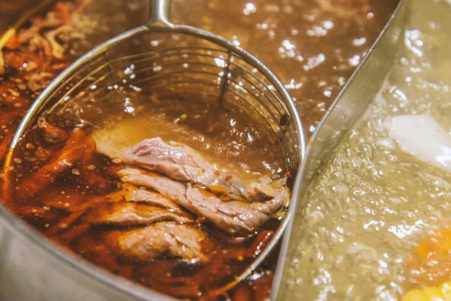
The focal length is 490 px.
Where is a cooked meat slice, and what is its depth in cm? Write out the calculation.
Location: (210, 202)
Endpoints: (119, 172), (268, 218)
Size in the image = sqrt((268 - 119)^2 + (218 - 172)^2) = 156 px
True size: about 6.0 cm
Depth = focal length * true size / size in the image = 490 * 6.0 / 156 = 18.8 cm
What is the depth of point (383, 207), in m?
0.201
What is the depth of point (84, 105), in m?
0.228
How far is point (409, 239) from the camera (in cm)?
19.5
